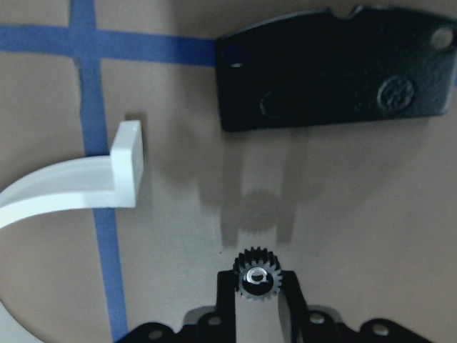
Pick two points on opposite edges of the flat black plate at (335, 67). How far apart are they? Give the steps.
Physical span ≈ 3.8 cm
Opposite edges: (333, 16), (342, 123)
Span in pixels = √((342 - 333)² + (123 - 16)²) = 107 px
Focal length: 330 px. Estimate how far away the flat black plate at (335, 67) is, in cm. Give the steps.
Distance = focal length × physical span / span in pixels = 330 × 3.8 / 107 = 11.7 cm
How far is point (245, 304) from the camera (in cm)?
19.1
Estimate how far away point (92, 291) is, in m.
0.179
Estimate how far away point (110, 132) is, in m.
0.135
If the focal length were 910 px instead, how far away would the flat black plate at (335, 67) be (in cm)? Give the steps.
Distance = focal length × physical span / span in pixels = 910 × 3.8 / 107 = 32.3 cm
